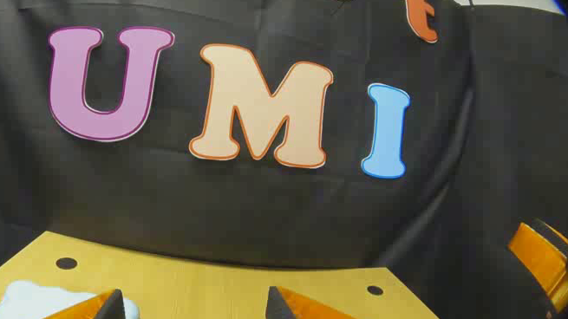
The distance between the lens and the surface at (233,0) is 554 millimetres.
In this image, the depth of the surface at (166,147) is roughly 587 millimetres.
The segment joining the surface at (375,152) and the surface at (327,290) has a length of 434 millimetres.
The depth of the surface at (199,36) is 551 millimetres.
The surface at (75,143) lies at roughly 516 millimetres from the camera.
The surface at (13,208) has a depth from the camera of 484 millimetres.
